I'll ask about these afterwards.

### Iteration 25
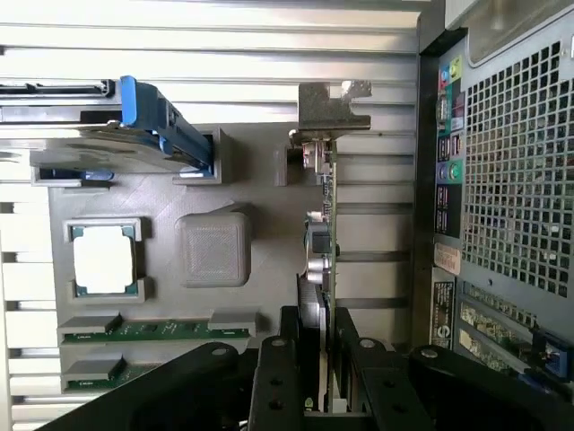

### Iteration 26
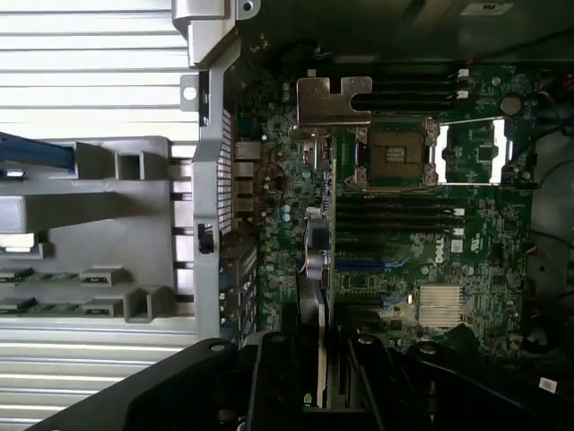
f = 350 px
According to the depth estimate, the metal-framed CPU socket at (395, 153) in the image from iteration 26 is 36.1 cm from the camera.

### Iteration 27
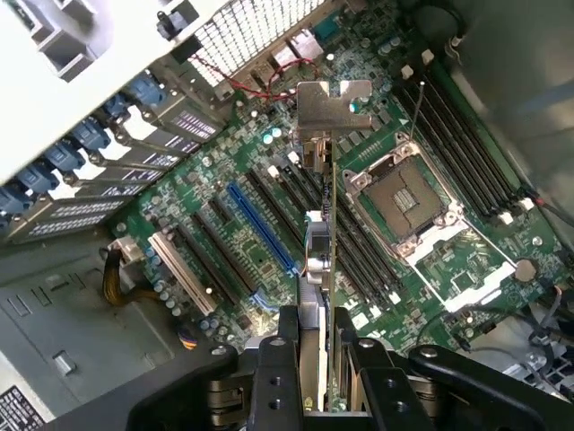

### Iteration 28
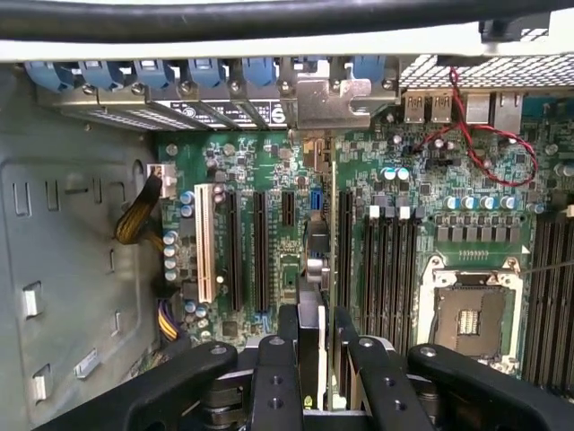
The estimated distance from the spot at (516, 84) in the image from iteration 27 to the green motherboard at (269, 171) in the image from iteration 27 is 18.7 cm.

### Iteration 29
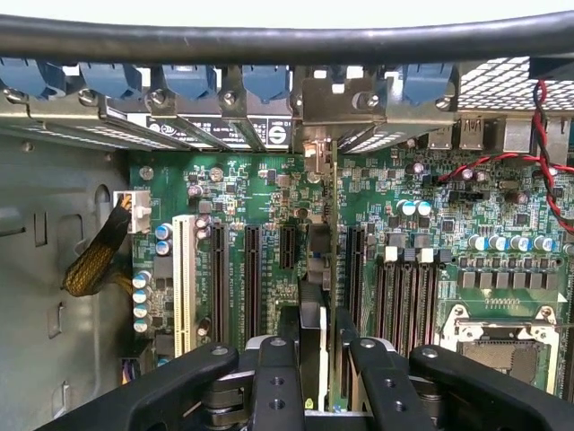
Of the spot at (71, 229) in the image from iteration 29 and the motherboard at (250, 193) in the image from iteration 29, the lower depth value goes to the spot at (71, 229) in the image from iteration 29.
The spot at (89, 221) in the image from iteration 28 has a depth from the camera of 18.7 cm.
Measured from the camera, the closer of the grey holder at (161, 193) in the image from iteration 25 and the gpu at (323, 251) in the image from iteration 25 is the gpu.
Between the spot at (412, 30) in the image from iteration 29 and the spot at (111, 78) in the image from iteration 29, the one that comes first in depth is the spot at (412, 30) in the image from iteration 29.
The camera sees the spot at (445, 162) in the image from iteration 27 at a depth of 30.0 cm.
